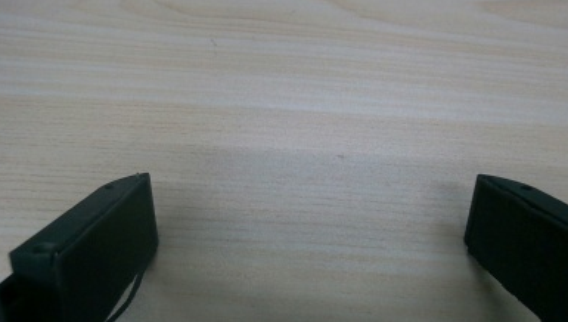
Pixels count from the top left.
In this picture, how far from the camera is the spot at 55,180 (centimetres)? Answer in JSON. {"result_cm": 13.4}
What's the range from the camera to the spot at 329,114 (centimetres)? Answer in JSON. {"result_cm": 15.2}
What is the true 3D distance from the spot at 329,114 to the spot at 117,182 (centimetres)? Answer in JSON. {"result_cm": 9.9}
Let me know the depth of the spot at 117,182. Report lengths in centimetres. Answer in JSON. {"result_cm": 8.4}
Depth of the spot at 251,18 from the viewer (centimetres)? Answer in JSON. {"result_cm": 17.8}
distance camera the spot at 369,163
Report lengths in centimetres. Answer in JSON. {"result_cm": 14.2}
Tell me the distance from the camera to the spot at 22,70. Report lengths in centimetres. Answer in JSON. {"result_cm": 15.9}
